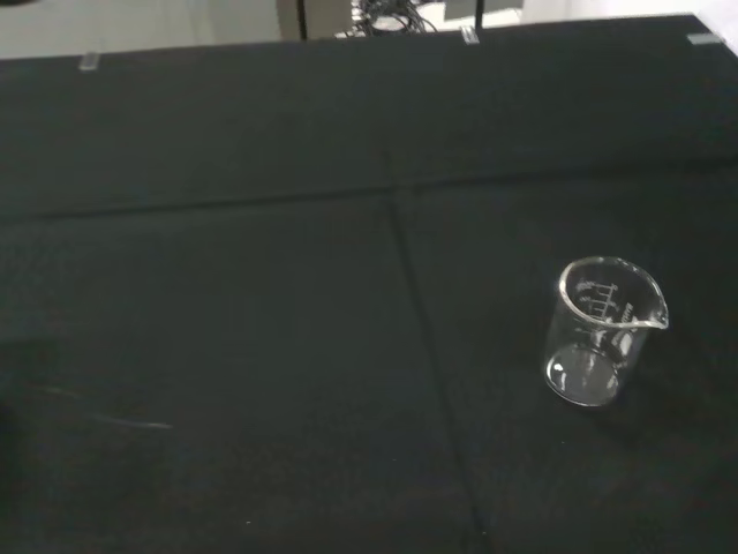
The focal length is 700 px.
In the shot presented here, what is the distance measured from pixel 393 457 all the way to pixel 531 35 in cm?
70.7

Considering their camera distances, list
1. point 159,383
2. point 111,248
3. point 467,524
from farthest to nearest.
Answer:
point 111,248
point 159,383
point 467,524

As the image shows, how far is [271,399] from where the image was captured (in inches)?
22.76

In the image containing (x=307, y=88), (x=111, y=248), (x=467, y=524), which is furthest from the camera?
(x=307, y=88)

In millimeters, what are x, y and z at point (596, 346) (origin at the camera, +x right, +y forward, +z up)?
(168, 531, -52)

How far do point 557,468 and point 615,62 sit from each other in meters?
0.631

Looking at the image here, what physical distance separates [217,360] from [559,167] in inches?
17.15

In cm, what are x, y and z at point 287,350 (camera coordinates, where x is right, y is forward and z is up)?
(-7.4, 61.3, -6.3)

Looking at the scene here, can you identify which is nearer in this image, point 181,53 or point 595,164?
point 595,164

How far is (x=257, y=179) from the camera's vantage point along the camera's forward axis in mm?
786

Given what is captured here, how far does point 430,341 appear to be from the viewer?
61.8cm

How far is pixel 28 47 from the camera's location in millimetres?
1846

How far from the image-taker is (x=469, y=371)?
595 millimetres

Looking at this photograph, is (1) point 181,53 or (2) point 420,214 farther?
(1) point 181,53

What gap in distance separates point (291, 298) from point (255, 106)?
339 millimetres

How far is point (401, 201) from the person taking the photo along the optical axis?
75.5cm

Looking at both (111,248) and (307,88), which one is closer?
(111,248)

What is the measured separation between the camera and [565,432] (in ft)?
1.812

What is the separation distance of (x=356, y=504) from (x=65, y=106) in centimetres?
65.6

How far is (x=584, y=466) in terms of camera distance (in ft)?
1.743

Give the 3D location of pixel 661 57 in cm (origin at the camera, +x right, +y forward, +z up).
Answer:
(39.0, 96.0, 29.9)

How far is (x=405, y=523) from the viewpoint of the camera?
1.650 feet

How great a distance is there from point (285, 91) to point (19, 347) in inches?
18.28
